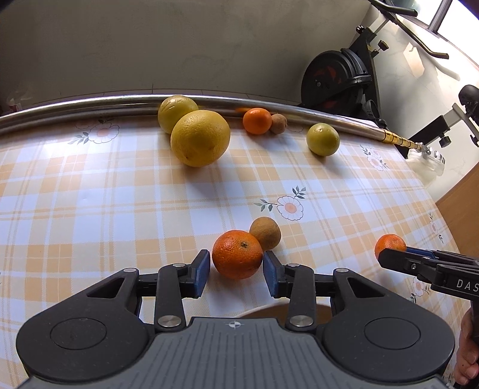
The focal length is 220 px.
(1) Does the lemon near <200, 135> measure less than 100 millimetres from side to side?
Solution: yes
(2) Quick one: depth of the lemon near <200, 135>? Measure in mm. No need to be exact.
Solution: 188 millimetres
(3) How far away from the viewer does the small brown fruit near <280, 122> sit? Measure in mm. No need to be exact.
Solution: 282 millimetres
